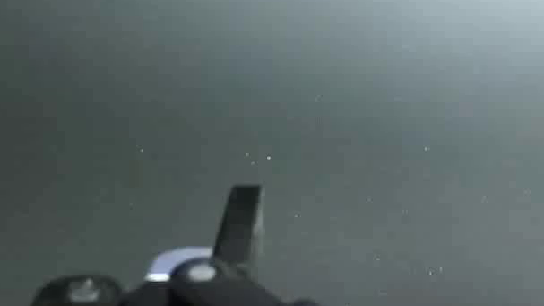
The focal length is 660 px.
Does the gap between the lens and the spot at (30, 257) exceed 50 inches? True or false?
False.

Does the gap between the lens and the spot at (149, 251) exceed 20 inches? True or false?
True.

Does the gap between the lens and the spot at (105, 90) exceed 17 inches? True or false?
True.

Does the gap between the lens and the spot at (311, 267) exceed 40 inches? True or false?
False.

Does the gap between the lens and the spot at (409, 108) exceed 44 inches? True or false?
False.

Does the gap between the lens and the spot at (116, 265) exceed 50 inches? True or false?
False.

